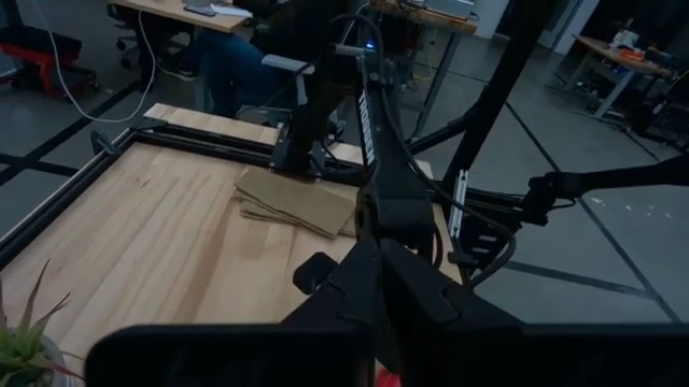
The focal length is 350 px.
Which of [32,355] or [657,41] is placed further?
[657,41]

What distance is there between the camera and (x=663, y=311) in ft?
7.172

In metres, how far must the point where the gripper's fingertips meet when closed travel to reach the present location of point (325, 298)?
0.045

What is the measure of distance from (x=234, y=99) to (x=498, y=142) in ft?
9.061

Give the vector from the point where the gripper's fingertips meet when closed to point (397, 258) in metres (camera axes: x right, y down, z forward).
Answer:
(0.003, -0.003, -0.020)

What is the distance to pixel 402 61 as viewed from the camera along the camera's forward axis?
3.330 m

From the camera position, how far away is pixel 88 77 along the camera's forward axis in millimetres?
2365

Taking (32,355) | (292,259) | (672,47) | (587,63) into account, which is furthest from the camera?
(587,63)

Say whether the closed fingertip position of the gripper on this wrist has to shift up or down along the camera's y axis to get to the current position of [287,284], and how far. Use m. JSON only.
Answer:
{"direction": "down", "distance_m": 0.127}

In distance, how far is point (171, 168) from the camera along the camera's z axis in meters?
0.737

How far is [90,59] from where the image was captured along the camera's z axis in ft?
9.001

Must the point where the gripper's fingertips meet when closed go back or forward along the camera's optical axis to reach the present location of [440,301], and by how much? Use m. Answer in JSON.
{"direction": "back", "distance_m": 0.044}

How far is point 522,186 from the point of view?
3004 mm

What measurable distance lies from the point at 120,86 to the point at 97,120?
1.693ft

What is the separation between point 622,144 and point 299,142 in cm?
541.4

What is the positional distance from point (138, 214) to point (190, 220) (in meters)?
0.088

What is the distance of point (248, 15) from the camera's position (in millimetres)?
1993

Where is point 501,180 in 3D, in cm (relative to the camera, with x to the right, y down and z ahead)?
(132.8, -14.6, 299.1)

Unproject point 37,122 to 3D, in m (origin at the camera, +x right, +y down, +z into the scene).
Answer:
(-1.827, -0.443, 2.034)

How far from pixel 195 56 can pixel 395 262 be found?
2265 mm

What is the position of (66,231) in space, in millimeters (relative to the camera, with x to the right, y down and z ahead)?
(-452, 56, 555)

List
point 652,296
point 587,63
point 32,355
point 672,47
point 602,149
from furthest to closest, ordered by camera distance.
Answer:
point 587,63 > point 672,47 > point 602,149 > point 652,296 > point 32,355

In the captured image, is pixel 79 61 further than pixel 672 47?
No

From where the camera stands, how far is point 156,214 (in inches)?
24.73

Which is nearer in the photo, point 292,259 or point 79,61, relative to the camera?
point 292,259

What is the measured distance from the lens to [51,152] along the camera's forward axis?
1.877 m

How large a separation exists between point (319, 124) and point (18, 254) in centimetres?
52.4
